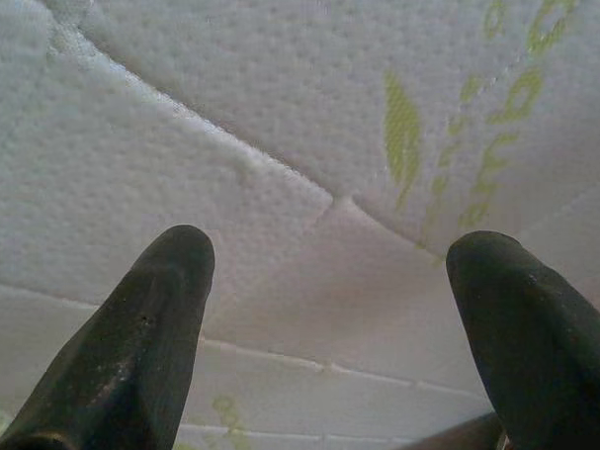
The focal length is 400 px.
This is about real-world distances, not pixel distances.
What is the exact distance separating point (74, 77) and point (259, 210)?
0.072m

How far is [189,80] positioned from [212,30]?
0.015 meters

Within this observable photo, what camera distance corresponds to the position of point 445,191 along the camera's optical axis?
172 millimetres

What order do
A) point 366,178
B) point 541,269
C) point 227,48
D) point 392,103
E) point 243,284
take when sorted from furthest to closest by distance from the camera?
point 243,284, point 366,178, point 392,103, point 227,48, point 541,269

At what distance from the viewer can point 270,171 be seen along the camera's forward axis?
141 mm

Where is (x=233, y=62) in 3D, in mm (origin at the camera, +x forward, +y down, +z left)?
(113, -45, 18)

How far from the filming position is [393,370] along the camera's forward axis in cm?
30.6

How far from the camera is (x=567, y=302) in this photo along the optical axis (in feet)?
0.217

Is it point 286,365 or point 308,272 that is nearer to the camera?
point 308,272

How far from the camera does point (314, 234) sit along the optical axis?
17.0cm

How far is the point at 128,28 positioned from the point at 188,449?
32.8cm

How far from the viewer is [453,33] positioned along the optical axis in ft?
0.400

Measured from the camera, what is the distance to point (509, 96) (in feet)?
0.473

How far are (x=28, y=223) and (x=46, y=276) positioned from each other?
0.028 metres

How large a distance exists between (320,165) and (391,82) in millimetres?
36

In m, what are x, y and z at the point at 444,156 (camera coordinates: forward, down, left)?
(0.157, -0.027, -0.056)

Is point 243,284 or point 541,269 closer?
point 541,269

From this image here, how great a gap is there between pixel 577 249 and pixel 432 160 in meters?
0.147

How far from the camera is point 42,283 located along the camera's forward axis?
0.510 feet

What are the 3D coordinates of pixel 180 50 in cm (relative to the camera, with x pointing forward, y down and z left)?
(10.7, -4.6, 3.2)

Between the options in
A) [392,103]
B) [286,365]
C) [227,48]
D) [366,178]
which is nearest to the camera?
[227,48]

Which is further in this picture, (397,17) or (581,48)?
(581,48)

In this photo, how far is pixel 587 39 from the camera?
0.135 metres
